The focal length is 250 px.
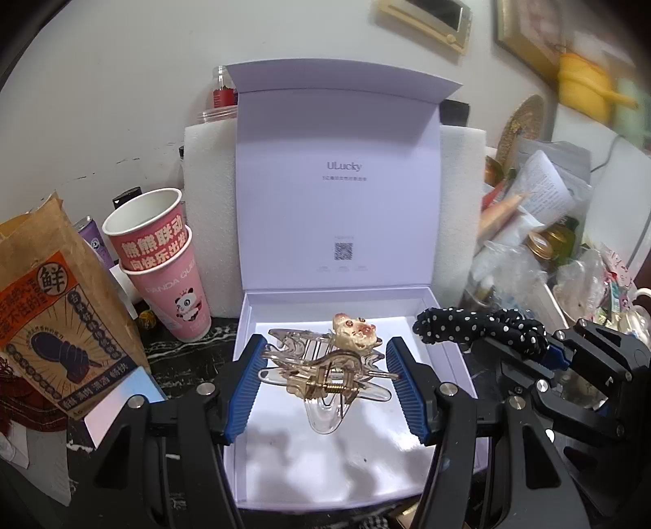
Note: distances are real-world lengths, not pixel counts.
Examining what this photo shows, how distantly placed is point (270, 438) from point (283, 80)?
353 mm

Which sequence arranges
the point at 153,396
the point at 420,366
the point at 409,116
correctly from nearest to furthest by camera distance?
the point at 420,366
the point at 153,396
the point at 409,116

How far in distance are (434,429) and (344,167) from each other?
0.238m

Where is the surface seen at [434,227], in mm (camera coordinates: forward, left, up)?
(267, -128, 55)

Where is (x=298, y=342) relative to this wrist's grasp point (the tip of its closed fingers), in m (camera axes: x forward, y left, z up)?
(-0.029, 0.011, 0.007)

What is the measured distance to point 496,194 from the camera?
0.941 feet

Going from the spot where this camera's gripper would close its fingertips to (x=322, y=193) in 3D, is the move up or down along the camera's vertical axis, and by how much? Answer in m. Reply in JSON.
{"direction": "up", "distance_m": 0.118}

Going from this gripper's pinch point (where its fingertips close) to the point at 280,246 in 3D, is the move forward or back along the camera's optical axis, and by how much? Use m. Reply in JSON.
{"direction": "forward", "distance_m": 0.130}

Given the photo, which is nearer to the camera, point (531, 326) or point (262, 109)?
point (531, 326)

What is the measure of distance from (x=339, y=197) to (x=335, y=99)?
109mm

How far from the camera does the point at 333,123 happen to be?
0.730 ft

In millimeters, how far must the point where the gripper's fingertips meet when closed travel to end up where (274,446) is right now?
156

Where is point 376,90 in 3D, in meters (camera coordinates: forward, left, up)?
(0.207, -0.055, 0.196)

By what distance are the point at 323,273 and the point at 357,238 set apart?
5.3 centimetres

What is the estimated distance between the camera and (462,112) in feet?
0.700

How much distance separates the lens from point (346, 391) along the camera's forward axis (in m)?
0.086

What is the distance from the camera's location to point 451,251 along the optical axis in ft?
0.920

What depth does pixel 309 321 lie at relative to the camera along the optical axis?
313 mm

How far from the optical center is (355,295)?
29.0 cm

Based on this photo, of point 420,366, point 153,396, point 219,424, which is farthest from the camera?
point 153,396

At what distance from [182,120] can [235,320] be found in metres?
0.345

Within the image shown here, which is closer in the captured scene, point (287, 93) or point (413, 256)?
point (287, 93)

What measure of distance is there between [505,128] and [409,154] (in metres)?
0.327

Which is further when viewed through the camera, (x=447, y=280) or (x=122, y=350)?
(x=447, y=280)

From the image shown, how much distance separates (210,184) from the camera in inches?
9.23

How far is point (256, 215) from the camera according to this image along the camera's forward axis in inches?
9.75

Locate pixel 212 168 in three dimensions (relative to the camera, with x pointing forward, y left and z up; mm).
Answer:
(229, 118, 113)
